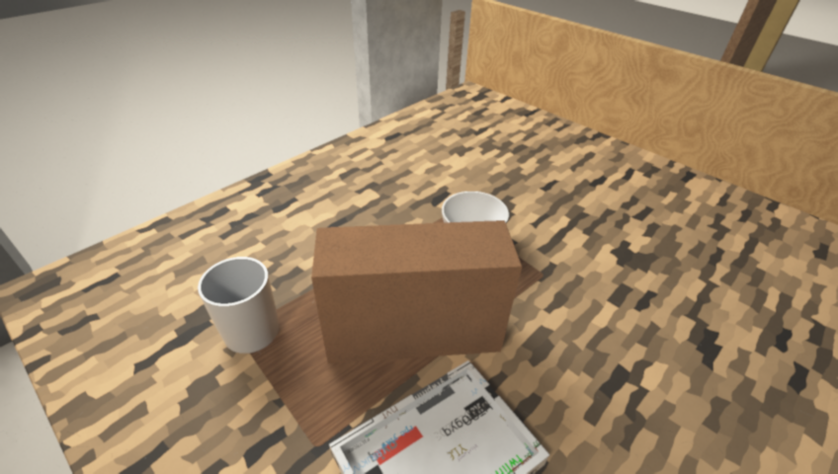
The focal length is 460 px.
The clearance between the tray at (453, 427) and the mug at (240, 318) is 18.1 cm.
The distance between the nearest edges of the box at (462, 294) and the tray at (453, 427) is 2.6 cm.
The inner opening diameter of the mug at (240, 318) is 7.9 cm.
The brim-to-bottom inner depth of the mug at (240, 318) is 10.2 cm.
